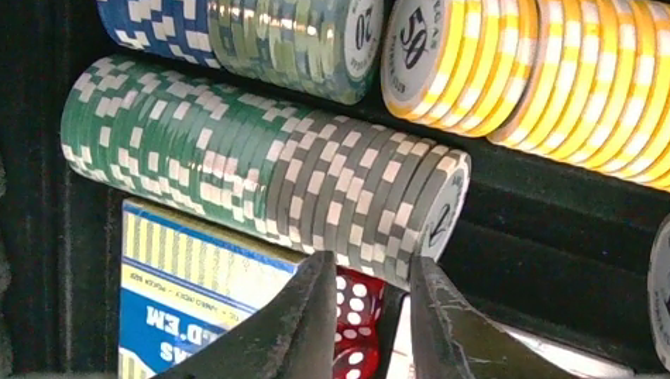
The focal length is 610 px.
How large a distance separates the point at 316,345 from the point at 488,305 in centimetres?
7.2

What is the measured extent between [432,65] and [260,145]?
4.8 centimetres

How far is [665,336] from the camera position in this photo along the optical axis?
0.475ft

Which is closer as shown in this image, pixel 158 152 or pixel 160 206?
pixel 158 152

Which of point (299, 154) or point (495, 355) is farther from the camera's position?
point (299, 154)

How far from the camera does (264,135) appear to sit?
15.8 centimetres

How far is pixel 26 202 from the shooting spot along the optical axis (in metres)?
0.20

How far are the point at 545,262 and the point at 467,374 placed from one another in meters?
0.10

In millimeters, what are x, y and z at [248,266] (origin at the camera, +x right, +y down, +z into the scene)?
(-26, 24, 189)

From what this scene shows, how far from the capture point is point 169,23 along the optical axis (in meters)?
0.15

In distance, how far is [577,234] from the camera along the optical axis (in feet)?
0.54

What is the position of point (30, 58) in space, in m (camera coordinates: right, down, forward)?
(-0.088, -0.038, 0.182)

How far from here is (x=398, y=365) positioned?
179 mm

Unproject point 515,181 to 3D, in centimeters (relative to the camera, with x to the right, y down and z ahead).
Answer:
(5.1, -0.2, 16.8)

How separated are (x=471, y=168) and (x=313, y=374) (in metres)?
0.09

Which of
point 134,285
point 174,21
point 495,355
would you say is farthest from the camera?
point 134,285

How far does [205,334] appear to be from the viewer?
0.20 m

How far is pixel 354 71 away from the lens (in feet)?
0.50

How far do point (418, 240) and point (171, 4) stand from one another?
0.08m

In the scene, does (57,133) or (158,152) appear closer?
(158,152)

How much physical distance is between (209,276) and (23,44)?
8.7cm

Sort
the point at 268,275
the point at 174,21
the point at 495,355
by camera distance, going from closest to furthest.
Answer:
the point at 495,355, the point at 174,21, the point at 268,275

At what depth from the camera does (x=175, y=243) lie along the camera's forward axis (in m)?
0.20
